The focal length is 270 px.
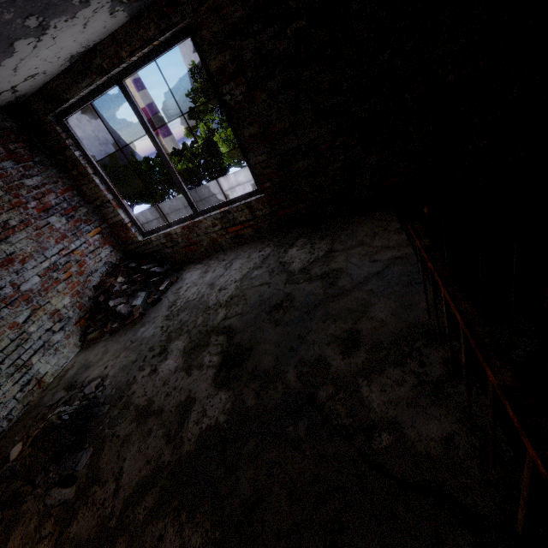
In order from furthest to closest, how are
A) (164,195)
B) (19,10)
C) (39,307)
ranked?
1. (164,195)
2. (39,307)
3. (19,10)

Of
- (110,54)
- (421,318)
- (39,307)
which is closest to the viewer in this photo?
(421,318)

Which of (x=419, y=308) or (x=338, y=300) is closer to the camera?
(x=419, y=308)

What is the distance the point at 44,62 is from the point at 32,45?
49 cm

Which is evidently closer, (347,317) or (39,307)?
(347,317)

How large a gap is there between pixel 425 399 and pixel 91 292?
4.82 metres

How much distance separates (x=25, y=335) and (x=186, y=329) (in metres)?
2.13

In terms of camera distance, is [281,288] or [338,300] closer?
[338,300]

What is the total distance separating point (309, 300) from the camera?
2865mm

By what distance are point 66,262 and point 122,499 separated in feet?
11.8

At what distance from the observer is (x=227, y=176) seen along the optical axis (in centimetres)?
1930

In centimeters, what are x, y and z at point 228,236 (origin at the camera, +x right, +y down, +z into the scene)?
(-80, -65, 479)

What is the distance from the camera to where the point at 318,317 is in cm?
261

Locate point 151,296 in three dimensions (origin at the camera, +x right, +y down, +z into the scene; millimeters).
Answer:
(-1999, 372, 4488)

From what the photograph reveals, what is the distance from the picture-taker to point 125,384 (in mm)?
2965

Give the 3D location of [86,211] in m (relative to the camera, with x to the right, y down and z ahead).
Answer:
(-3.23, -1.07, 4.71)

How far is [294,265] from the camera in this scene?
3562 mm

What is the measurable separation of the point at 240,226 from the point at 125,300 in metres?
2.16

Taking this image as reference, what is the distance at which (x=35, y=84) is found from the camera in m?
3.70

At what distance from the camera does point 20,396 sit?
334 centimetres

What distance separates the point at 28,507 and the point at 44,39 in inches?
172

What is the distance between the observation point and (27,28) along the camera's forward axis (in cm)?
258

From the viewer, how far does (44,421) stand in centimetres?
299
